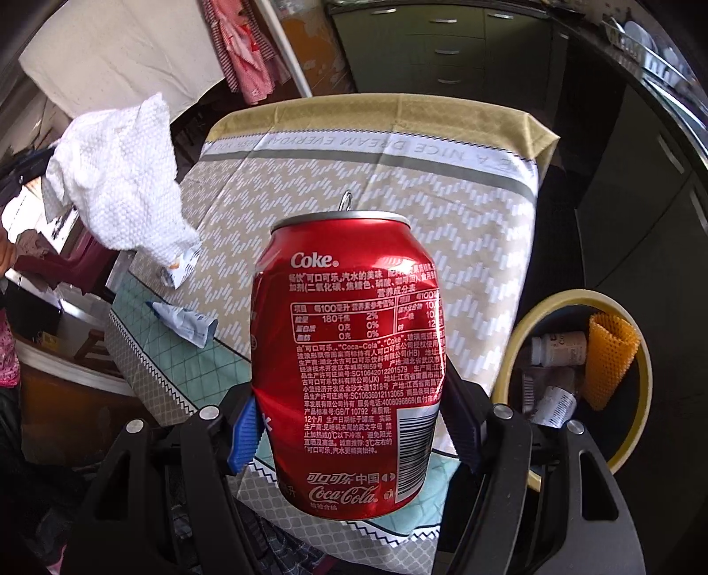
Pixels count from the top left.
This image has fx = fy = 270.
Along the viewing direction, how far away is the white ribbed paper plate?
The camera can't see the white ribbed paper plate from here.

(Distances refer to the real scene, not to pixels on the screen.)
Measure how far pixel [573, 355] and pixel [464, 212] are from each other.
234 mm.

